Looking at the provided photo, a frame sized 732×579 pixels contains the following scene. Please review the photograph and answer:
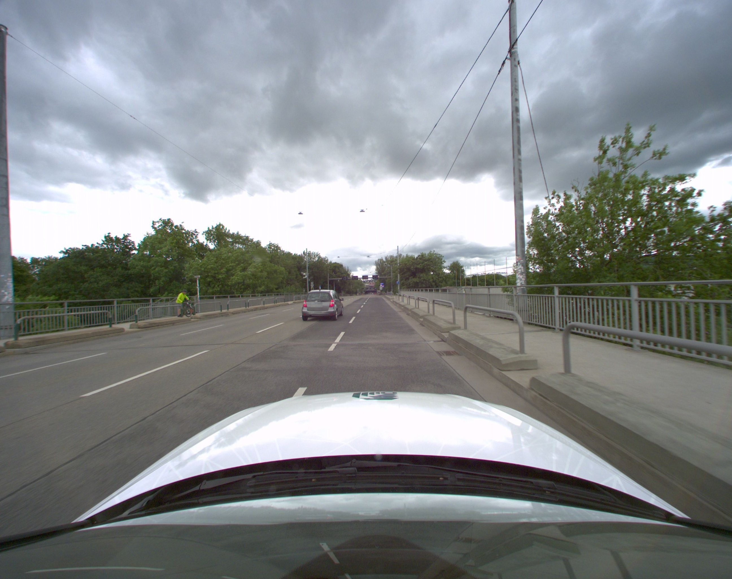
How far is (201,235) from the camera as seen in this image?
51.3 m

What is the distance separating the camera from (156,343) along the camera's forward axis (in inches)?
343

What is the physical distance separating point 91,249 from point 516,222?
1965 inches

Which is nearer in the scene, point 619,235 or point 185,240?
point 619,235

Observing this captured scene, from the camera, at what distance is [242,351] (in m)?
6.95

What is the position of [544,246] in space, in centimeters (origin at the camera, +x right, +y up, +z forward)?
(682, 160, 1080)

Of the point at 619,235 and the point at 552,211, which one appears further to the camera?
the point at 552,211

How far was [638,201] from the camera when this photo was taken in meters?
8.61

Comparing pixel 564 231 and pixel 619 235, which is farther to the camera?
pixel 564 231

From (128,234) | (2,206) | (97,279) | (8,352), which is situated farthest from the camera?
(128,234)

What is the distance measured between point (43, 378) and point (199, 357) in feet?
8.28

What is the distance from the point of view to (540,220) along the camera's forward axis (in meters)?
10.9

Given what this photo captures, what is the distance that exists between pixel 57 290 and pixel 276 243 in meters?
37.7

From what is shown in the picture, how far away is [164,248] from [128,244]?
23.9 ft

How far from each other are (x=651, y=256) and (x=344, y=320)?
38.8 ft

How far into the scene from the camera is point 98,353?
7.44 m

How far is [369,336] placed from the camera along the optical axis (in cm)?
893

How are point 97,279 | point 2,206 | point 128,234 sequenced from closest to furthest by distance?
point 2,206
point 97,279
point 128,234

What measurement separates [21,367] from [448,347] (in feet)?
32.8

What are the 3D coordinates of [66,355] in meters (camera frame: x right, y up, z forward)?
(-8.22, -1.81, 7.38)

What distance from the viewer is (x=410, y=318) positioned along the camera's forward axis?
14.2 meters

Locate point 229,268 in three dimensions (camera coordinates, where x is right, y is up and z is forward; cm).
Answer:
(-1810, 248, 3502)

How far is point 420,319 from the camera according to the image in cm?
1252
